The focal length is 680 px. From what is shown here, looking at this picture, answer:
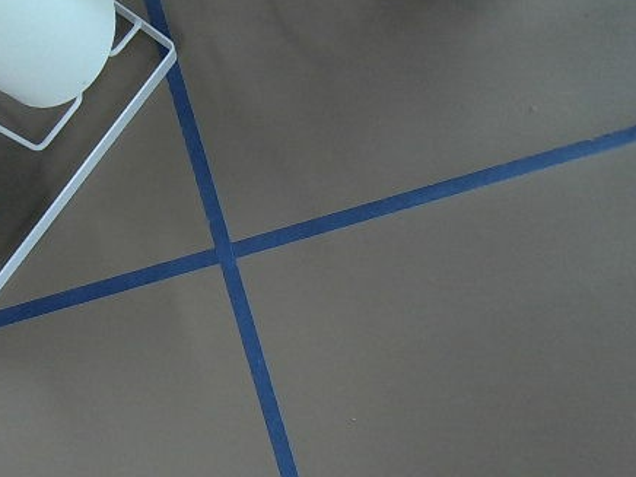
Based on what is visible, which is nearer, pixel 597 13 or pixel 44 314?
pixel 44 314

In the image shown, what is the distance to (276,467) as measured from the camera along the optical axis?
1.270ft

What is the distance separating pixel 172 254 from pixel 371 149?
0.448 feet

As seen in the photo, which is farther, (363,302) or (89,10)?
(363,302)

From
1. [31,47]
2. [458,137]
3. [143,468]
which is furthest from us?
[458,137]

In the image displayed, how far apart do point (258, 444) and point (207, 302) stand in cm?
8.8

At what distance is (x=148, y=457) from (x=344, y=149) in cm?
21.8

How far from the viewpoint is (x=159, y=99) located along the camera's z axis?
16.42 inches

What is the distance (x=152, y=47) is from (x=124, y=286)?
150 millimetres

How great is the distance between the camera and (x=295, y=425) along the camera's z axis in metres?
0.392

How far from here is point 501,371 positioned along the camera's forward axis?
15.97 inches

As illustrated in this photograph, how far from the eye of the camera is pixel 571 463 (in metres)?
0.400

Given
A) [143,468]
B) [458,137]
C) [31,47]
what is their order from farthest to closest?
1. [458,137]
2. [143,468]
3. [31,47]

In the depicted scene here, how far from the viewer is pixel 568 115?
1.423ft

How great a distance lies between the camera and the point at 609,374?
41.0 cm

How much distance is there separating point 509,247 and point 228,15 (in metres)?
0.225

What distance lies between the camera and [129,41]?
1.363 feet

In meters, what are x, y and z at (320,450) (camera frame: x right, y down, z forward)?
(0.001, 0.123, 0.391)

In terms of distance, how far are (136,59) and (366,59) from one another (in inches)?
5.62

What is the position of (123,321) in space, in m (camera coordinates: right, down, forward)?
(-0.116, 0.049, 0.394)

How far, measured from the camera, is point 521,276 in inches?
16.36

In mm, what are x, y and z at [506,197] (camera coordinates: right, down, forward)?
(114, -24, 423)

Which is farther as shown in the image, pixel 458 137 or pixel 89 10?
pixel 458 137
